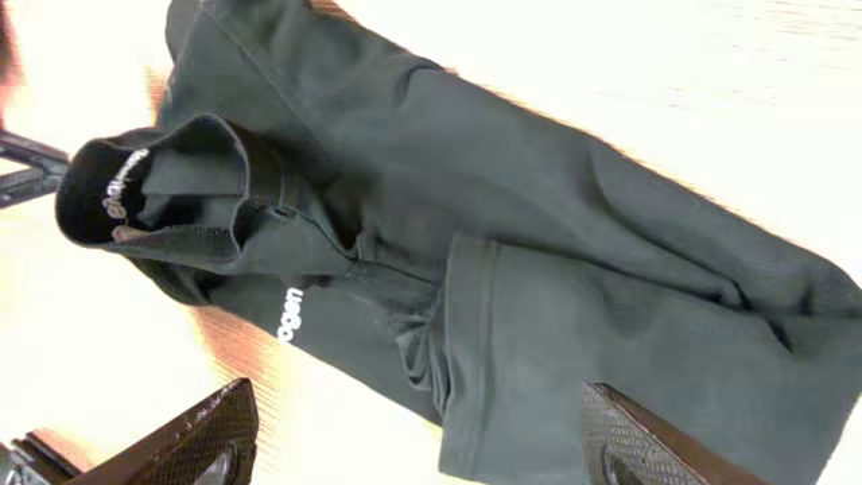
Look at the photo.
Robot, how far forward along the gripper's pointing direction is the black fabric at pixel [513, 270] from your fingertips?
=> approx. 9.0 centimetres
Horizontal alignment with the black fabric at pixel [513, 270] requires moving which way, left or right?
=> right
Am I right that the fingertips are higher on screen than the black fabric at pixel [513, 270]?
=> no
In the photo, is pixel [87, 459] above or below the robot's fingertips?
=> below
